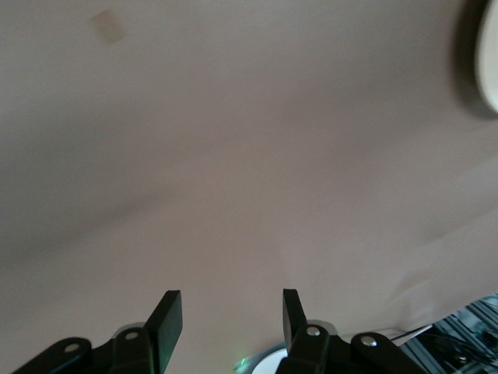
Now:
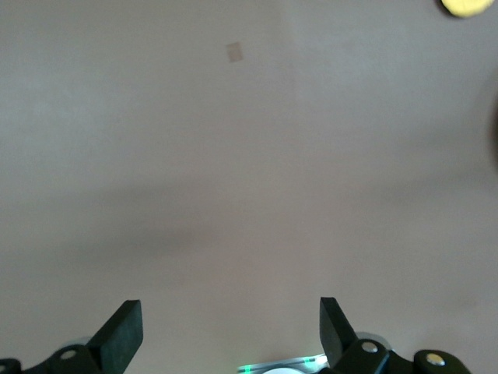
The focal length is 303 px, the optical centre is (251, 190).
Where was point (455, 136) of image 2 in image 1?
[413, 76]
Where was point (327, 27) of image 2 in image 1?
out of view
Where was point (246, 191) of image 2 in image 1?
[187, 208]
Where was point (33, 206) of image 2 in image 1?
out of view
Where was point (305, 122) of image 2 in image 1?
[238, 106]
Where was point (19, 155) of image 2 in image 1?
out of view
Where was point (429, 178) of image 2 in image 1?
[389, 131]
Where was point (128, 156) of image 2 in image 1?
[10, 215]
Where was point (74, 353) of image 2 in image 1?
on the gripper
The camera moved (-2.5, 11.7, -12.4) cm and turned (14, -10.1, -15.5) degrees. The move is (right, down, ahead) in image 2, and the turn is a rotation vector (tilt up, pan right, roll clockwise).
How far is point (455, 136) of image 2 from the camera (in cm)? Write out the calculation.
Same point in image 1: (413, 76)
Lens distortion: small
With the camera's turn undone = (413, 76) rotated by (-14, 10.1, 15.5) degrees = (497, 203)
Shift in y = 203 - 136 = 67 px
Pixels from centre = 203 - 190 = 13 px
Depth = (focal length * move down - pixels from centre * move ahead) / shift = (303 * 11.7 - 13 * (-12.4)) / 67 = (3545.1 - (-161.2)) / 67 = 3706.3 / 67 = 55.3 cm
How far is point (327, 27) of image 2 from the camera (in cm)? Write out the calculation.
Same point in image 1: out of view, so can't triangulate
Depth: about 50.3 cm
